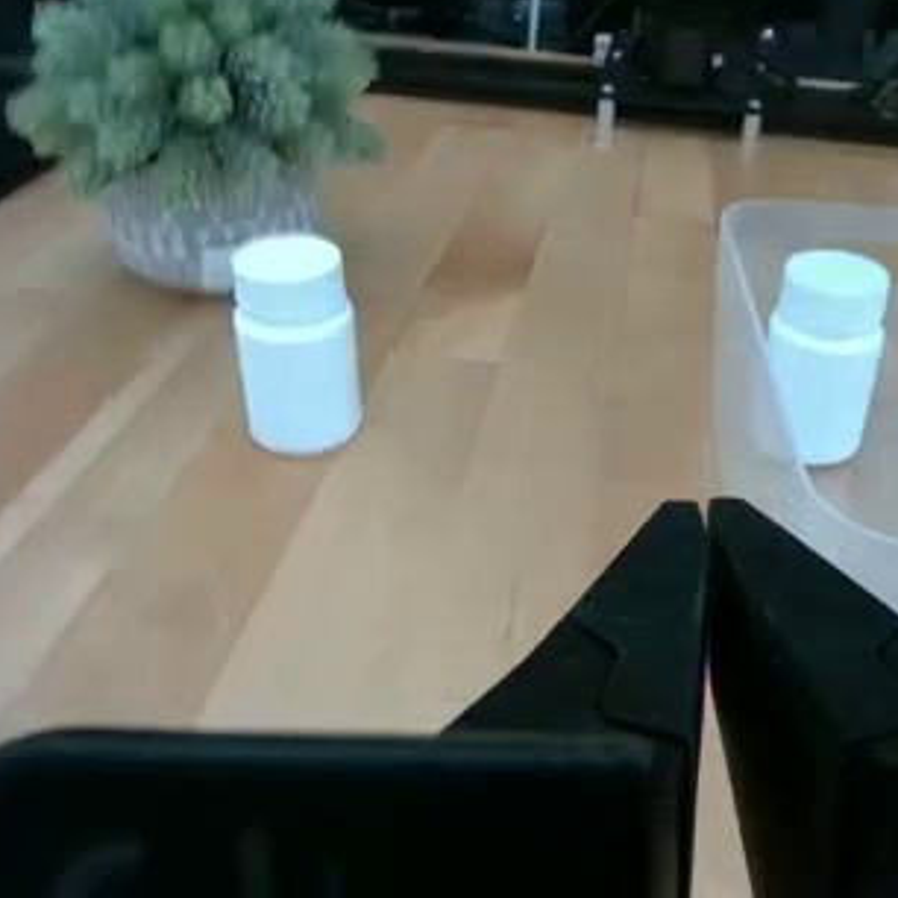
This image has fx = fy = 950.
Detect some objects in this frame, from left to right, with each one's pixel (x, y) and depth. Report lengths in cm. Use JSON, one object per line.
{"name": "white plastic bottle", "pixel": [294, 315], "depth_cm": 32.3}
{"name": "white plastic bottle", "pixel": [826, 324], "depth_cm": 32.4}

